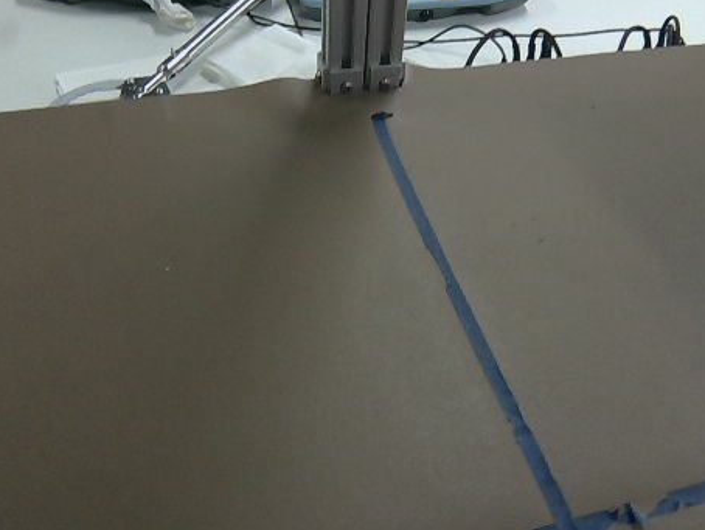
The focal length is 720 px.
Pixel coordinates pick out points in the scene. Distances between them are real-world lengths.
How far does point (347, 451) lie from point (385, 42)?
32.7cm

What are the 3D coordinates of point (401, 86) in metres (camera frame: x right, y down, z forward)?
(0.041, -0.150, 0.598)

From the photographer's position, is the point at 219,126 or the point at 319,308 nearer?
the point at 319,308

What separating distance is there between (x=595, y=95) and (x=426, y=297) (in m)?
0.280

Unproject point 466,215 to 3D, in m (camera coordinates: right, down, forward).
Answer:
(0.079, -0.035, 0.498)

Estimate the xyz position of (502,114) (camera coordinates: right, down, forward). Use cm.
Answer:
(12.2, -12.3, 58.0)

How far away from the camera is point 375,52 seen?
56.2 cm

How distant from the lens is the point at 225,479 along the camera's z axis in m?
0.365

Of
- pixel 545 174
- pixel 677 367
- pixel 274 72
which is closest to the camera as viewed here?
pixel 677 367

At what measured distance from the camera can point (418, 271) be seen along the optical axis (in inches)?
18.14

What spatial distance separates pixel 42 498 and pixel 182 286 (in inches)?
5.50

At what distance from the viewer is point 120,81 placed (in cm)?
74.4

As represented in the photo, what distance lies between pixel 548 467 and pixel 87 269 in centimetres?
29.3

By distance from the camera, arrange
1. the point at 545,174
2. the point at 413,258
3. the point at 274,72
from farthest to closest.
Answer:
the point at 274,72 → the point at 545,174 → the point at 413,258

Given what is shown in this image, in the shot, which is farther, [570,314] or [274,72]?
[274,72]

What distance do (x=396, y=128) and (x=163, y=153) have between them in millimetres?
176

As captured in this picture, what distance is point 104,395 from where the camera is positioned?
39.4cm

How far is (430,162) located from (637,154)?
0.165 meters

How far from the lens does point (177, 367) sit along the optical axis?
0.407m

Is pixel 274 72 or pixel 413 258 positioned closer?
pixel 413 258

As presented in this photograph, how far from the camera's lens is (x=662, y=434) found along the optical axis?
388 millimetres

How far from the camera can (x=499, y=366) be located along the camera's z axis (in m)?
0.414

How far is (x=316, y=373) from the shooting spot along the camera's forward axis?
407 millimetres
